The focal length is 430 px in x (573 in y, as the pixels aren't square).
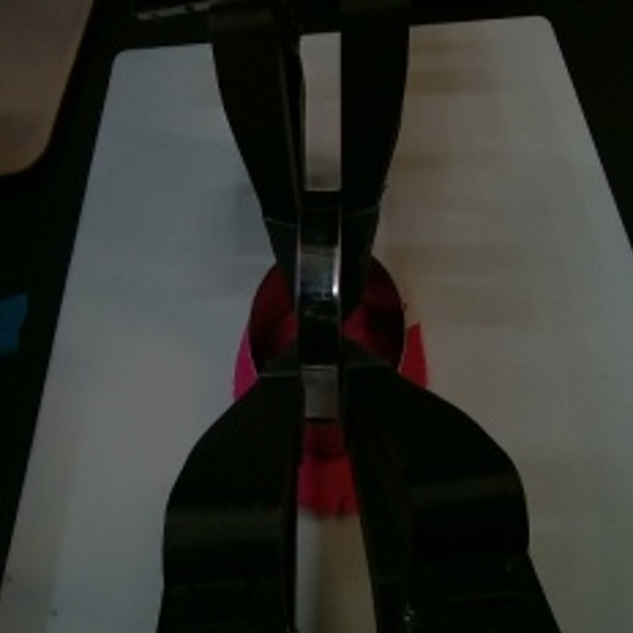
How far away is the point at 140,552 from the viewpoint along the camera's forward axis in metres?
0.154

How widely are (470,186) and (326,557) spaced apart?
0.140 meters

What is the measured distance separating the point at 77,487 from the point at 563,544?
18.1 cm

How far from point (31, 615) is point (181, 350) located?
0.087 meters

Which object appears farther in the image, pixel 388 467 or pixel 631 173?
pixel 631 173

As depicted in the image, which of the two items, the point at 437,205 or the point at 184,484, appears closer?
the point at 184,484

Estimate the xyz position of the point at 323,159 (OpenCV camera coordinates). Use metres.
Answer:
(0.003, -0.059, 0.211)

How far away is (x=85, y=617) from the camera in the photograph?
14.7cm

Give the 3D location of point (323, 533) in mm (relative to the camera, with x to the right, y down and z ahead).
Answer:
(2, 59, 154)

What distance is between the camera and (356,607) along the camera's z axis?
0.482 feet

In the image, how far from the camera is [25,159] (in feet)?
0.672

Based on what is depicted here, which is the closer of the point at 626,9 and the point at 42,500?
the point at 42,500

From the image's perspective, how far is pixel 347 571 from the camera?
0.492 ft

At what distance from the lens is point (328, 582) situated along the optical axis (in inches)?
5.87

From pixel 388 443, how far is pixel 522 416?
0.349 feet

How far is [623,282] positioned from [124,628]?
0.738 feet

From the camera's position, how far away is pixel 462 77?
225 millimetres

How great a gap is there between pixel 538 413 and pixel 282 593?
136 millimetres

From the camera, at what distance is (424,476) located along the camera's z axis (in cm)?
7.7

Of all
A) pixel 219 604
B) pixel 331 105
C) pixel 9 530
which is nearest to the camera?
pixel 219 604

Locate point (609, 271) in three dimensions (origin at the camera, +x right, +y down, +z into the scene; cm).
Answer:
(13.0, -1.5, 18.9)

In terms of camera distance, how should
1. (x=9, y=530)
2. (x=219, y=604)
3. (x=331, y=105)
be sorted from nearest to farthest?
1. (x=219, y=604)
2. (x=9, y=530)
3. (x=331, y=105)

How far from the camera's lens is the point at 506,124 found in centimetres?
21.5
